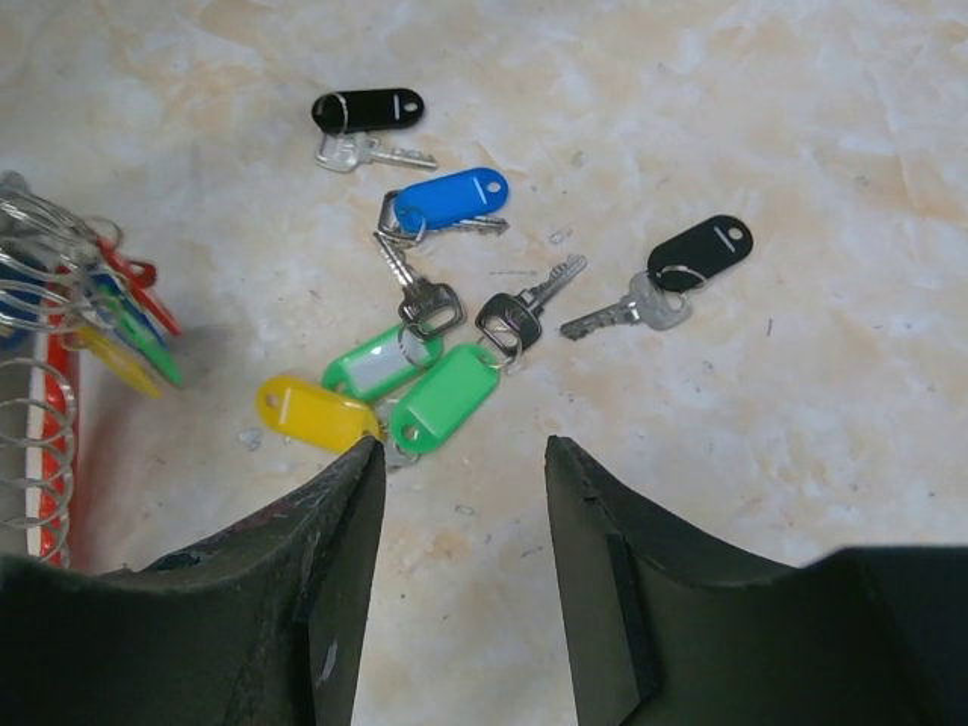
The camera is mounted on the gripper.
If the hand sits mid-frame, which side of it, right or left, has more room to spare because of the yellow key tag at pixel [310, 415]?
Right
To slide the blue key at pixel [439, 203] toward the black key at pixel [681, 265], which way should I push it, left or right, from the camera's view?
Right
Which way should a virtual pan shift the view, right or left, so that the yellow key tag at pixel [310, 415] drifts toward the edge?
Right
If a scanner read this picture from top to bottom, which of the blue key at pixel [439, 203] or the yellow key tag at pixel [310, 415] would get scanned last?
The yellow key tag
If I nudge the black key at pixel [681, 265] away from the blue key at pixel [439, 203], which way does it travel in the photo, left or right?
Right
